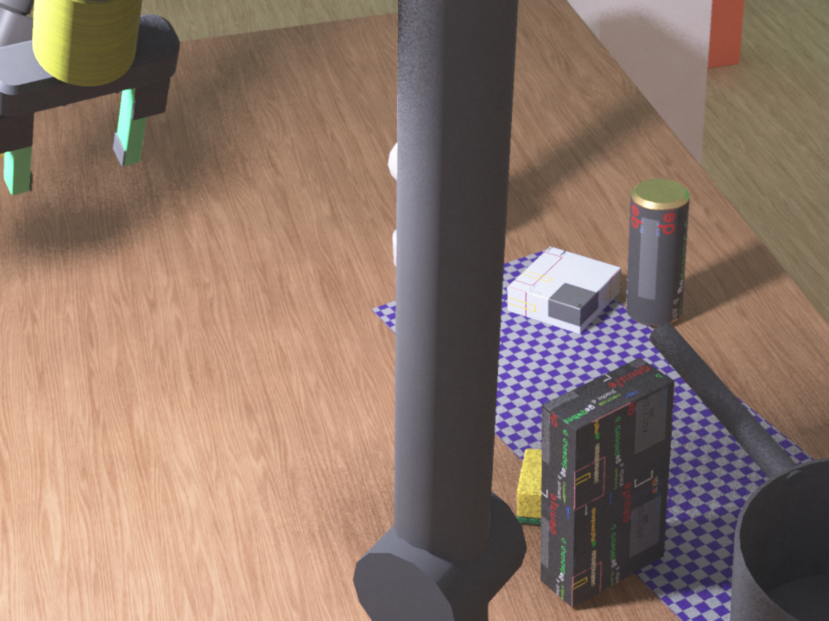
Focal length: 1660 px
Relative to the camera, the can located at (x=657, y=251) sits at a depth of 150cm.
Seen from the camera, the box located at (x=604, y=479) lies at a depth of 120cm.
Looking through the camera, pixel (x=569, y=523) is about 121cm away.
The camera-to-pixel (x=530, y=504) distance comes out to 132cm.
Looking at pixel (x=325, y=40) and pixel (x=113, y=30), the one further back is pixel (x=325, y=40).
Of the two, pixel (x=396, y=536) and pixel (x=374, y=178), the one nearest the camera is pixel (x=396, y=536).
